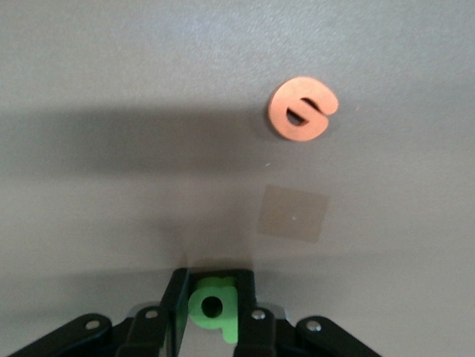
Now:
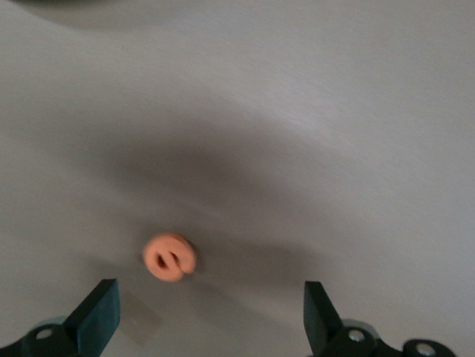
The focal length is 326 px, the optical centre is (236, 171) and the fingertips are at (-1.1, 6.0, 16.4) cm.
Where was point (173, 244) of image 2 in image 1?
[301, 86]
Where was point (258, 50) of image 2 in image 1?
out of view
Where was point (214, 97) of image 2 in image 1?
out of view
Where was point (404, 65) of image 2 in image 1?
out of view
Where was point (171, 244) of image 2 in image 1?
[299, 87]
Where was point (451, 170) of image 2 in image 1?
out of view
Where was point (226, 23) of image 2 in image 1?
out of view
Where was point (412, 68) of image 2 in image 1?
out of view
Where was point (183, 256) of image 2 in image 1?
[319, 95]
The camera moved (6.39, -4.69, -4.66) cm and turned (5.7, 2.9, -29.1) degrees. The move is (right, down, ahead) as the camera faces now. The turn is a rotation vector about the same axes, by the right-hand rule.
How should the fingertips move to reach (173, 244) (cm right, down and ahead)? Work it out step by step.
Match in image 1: (301, 86)
Lens distortion: small
With the camera's turn undone = (301, 86) rotated by (-5.7, -2.9, 29.1) degrees = (308, 156)
Parallax in x = 308 − 173 = 135 px
Pixels from centre = 308 − 236 = 72 px
Depth = (focal length × move right − pixels from centre × move ahead) / parallax = (326 × 6.39 − 72 × (-4.66)) / 135 = (2083.14 − (-335.52)) / 135 = 2418.66 / 135 = 17.9 cm
Right of the camera = (x − centre x) × depth / focal length = (173 − 236) × 17.9 / 326 = -3.5 cm
Down from the camera = (y − centre y) × depth / focal length = (244 − 171) × 17.9 / 326 = 4.0 cm
Offset = (right, down, depth) − fingertips = (-3.5, 4.0, 17.9) − (-1.1, 6.0, 16.4) = (-2.4, -2.0, 1.5) cm
Is that point where the fingertips would close? no
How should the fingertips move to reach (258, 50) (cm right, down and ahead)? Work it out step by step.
Match in image 1: out of view, so can't triangulate
Depth by eye ≈ 17.2 cm
Right of the camera = (x − centre x) × depth / focal length = (258 − 236) × 17.2 / 326 = 1.2 cm
Down from the camera = (y − centre y) × depth / focal length = (50 − 171) × 17.2 / 326 = -6.4 cm
Offset = (right, down, depth) − fingertips = (1.2, -6.4, 17.2) − (-1.1, 6.0, 16.4) = (2.3, -12.4, 0.8) cm
Is that point where the fingertips would close? no
